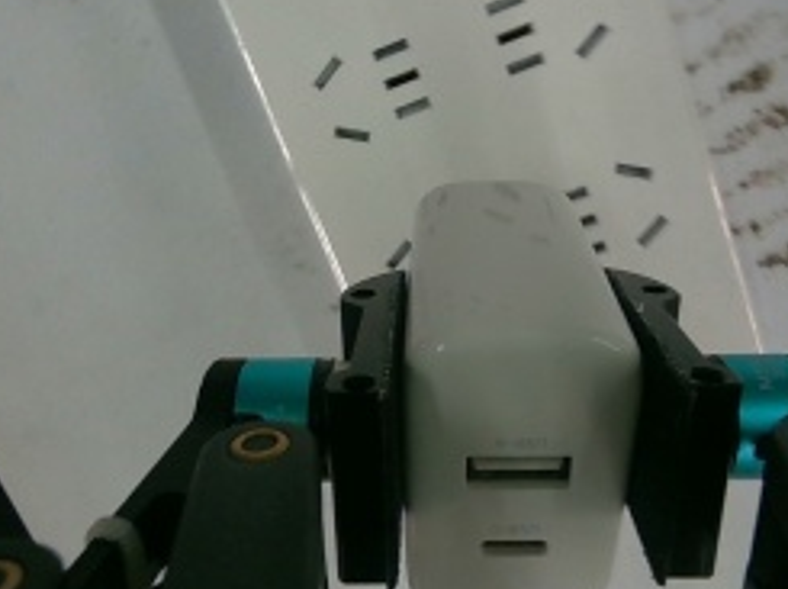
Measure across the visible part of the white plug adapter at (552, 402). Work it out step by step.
Actual span ≈ 2.8 cm
Opposite edges: (406, 402), (638, 402)
Span in pixels = 638 − 406 = 232 px
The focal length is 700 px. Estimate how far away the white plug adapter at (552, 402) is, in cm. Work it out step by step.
Depth = focal length × actual span / span in pixels = 700 × 2.8 / 232 = 8.4 cm
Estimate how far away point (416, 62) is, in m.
0.146
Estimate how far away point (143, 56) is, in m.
0.177
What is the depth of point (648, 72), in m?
0.143
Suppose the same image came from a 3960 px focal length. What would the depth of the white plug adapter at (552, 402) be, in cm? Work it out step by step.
Depth = focal length × actual span / span in pixels = 3960 × 2.8 / 232 = 47.8 cm
